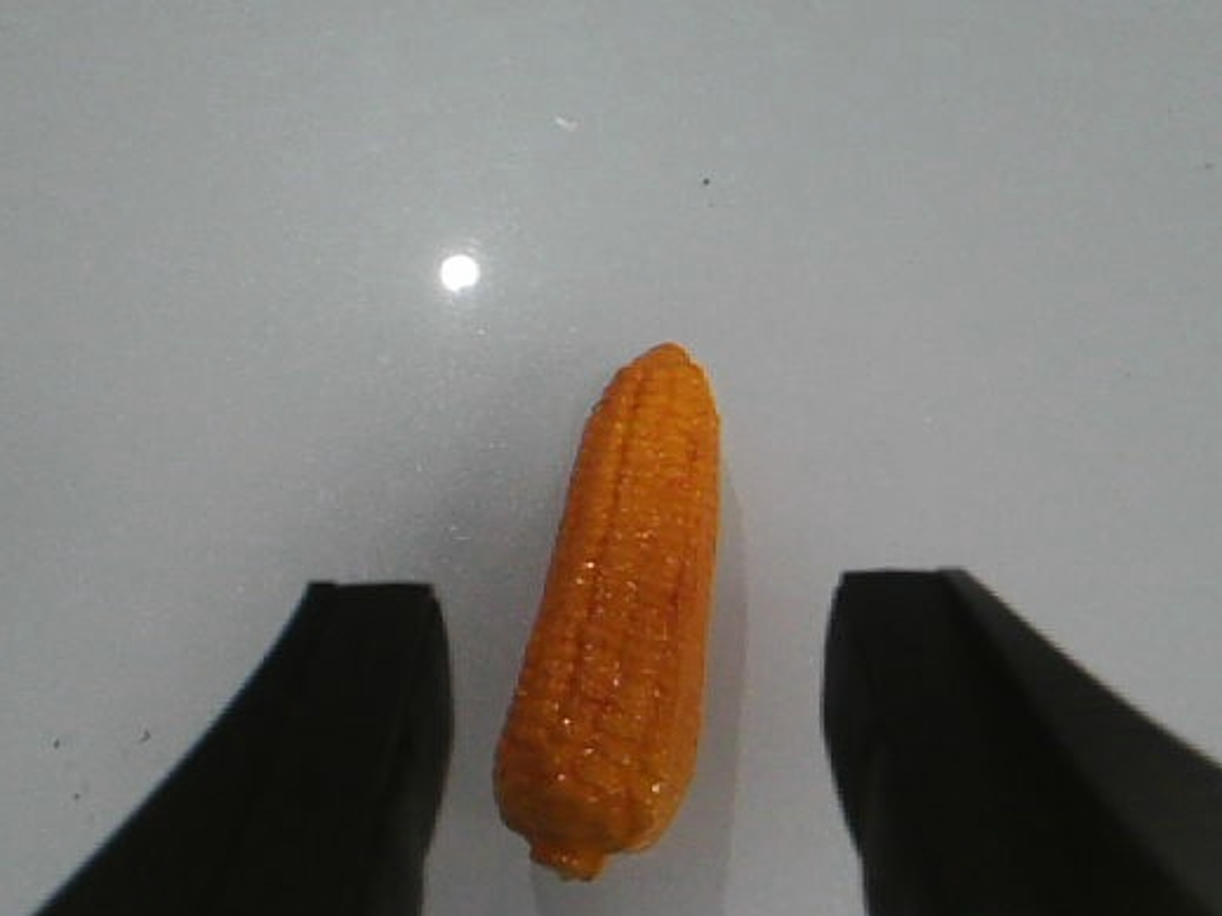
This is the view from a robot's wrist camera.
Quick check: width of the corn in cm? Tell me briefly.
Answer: The corn measures 3.9 cm across.
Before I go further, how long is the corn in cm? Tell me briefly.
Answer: The length of the corn is about 13.1 cm.
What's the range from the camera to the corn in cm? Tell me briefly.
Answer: The z-distance from the camera to the corn is 25.2 cm.
